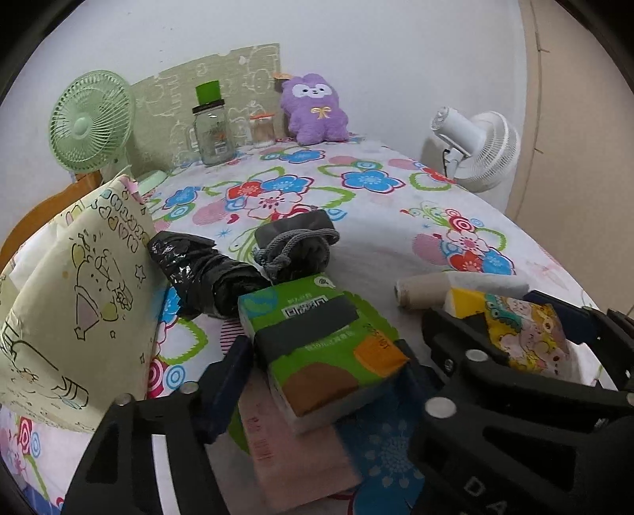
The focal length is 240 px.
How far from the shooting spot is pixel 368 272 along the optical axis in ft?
0.56

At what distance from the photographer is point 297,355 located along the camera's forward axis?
0.09 meters

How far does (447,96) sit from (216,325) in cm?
92.7

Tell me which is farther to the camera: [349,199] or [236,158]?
[236,158]

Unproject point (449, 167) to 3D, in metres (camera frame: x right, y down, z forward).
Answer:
(0.385, -0.324, 0.596)

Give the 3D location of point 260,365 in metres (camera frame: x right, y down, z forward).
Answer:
(-0.028, 0.042, 0.106)

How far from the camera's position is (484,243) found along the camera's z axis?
0.610 feet

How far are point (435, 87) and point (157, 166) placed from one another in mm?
881

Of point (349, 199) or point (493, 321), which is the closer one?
point (493, 321)

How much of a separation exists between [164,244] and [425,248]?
200 millimetres

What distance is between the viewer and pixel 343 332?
104 mm

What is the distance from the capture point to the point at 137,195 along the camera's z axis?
0.456 feet

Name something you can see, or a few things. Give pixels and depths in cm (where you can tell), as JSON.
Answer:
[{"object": "small cotton-swab jar", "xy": [263, 129], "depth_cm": 47.7}, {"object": "green tissue pack", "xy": [317, 340], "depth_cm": 10.0}, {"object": "green fan", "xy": [91, 123]}, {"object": "cream cartoon gift bag", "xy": [71, 300]}, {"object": "glass jar", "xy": [209, 131]}, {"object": "grey drawstring pouch", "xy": [297, 246], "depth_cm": 13.8}]

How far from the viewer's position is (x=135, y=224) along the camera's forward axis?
0.13 meters

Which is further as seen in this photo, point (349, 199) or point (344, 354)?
point (349, 199)

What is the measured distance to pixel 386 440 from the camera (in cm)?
9.0

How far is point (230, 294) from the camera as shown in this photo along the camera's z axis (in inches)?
4.94

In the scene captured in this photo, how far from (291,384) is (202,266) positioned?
0.348ft
